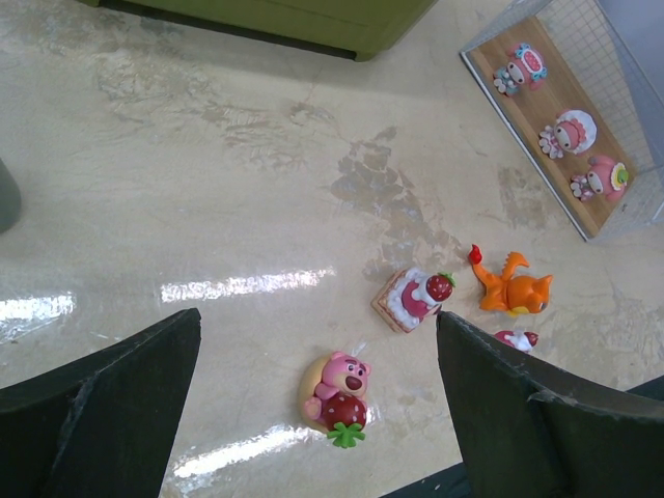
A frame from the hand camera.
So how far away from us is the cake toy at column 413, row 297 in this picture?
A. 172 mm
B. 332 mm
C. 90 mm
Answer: B
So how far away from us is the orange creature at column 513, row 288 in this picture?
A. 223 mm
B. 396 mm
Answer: B
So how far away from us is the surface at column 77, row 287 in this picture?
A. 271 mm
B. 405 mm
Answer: A
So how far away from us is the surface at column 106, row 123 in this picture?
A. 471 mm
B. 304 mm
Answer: B
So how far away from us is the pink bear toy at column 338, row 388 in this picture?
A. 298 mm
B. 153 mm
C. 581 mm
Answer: A
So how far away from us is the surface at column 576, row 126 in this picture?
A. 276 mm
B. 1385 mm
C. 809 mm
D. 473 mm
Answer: D
